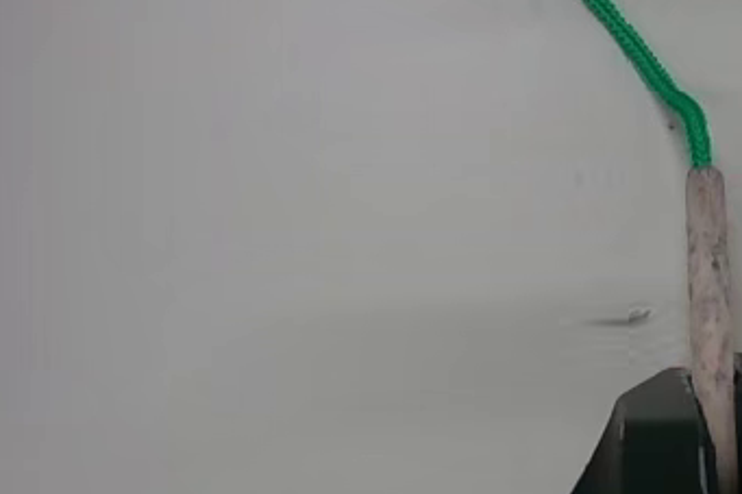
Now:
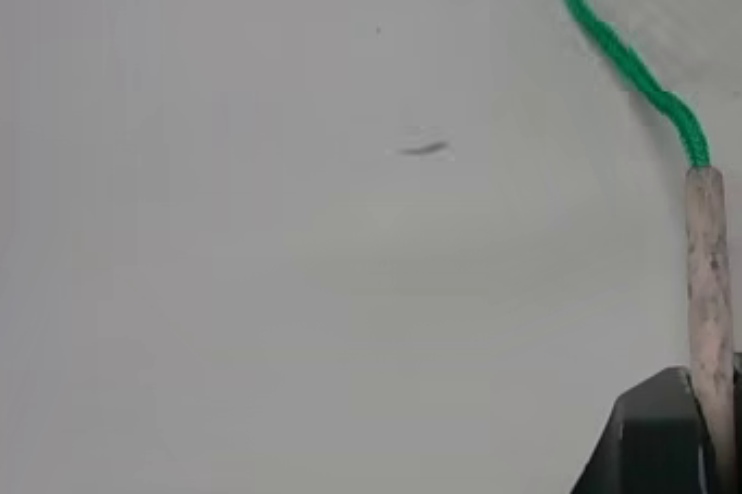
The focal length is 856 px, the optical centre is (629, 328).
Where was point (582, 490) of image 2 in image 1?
on the gripper
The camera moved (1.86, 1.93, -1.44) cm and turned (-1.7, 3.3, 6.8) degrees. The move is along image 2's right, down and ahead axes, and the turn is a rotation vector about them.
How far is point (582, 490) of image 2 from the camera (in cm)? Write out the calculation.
Match in image 1: it moves with the camera, so can't triangulate
Estimated depth ≈ 7.5 cm
